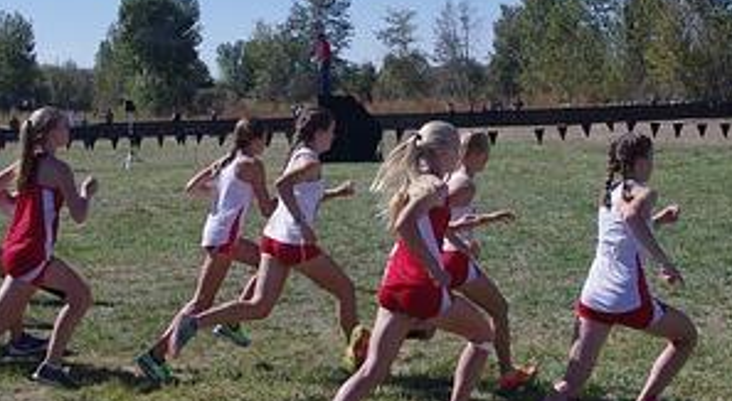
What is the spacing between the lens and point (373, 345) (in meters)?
6.18

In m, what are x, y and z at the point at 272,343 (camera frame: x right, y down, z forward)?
(-0.70, 1.07, 9.60)

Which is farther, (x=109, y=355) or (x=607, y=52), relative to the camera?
(x=607, y=52)

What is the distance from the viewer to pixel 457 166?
280 inches

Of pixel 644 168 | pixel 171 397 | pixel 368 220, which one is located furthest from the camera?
pixel 368 220

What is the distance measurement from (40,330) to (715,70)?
6280 centimetres

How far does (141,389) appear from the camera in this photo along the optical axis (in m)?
8.08

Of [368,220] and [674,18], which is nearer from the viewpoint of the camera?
[368,220]

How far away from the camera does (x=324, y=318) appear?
10627mm

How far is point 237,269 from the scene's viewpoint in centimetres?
1381

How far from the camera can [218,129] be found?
168ft

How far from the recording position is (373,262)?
1422 cm

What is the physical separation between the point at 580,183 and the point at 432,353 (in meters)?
15.5

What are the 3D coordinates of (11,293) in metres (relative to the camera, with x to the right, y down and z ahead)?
(-2.03, 0.53, 7.26)

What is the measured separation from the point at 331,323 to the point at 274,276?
8.56ft

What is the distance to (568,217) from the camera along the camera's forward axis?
59.2ft

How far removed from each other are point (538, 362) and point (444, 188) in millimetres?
2913

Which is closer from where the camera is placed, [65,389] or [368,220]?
[65,389]

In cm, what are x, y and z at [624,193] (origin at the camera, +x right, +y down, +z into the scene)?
(129, -4, 637)

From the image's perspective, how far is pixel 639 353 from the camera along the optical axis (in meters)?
8.89

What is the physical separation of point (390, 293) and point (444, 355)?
2821 mm

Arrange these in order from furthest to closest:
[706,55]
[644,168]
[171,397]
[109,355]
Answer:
1. [706,55]
2. [109,355]
3. [171,397]
4. [644,168]

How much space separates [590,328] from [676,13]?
216 feet
